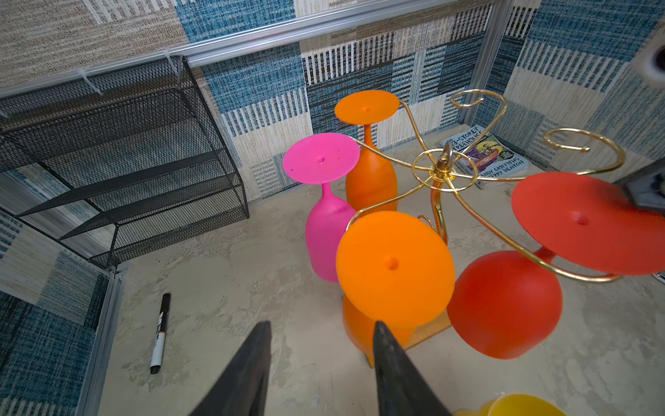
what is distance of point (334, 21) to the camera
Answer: 17.7 inches or so.
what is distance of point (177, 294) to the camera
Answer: 20.9 inches or so.
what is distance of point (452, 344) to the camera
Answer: 15.8 inches or so.
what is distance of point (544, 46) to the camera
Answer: 22.8 inches or so.
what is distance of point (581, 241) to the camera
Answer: 5.4 inches or so.
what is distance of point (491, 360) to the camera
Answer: 15.0 inches or so.
